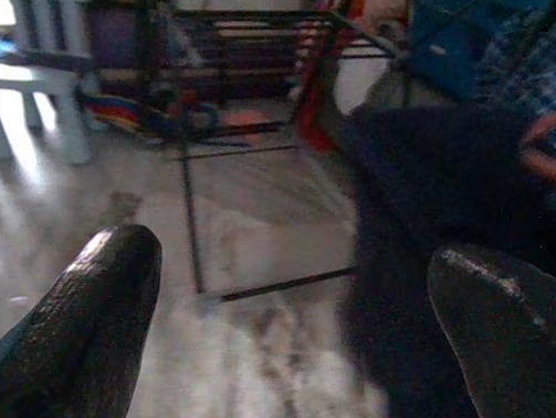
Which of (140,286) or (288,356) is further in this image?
(288,356)

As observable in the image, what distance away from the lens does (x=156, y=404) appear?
0.866 meters

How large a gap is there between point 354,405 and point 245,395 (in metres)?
0.227

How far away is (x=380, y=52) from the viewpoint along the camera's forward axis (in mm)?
1206

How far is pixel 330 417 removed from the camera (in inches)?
34.97

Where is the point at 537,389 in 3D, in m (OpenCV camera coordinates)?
(0.039, 0.027, 0.067)

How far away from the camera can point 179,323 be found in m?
1.020

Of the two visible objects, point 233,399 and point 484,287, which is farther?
point 233,399

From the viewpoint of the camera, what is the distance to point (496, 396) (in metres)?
0.075

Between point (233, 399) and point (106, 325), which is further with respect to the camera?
point (233, 399)

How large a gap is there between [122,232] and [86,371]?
0.118 ft

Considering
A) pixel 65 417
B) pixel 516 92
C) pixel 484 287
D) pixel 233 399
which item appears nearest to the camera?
pixel 65 417

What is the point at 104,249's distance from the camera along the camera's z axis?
0.273ft

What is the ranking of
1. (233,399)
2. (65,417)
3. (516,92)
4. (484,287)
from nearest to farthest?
(65,417), (484,287), (516,92), (233,399)

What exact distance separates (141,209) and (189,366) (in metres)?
0.557

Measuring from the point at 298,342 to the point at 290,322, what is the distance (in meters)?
0.056

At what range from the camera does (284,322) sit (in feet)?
3.473

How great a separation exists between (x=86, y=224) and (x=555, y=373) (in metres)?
1.318

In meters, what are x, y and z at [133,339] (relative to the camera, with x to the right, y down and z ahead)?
(-0.026, 0.023, 0.079)

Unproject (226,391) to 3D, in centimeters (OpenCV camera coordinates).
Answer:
(-10.6, 37.5, 90.6)

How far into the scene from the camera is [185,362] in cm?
94.4

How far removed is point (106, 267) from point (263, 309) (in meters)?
1.035

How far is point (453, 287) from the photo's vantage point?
0.091 meters
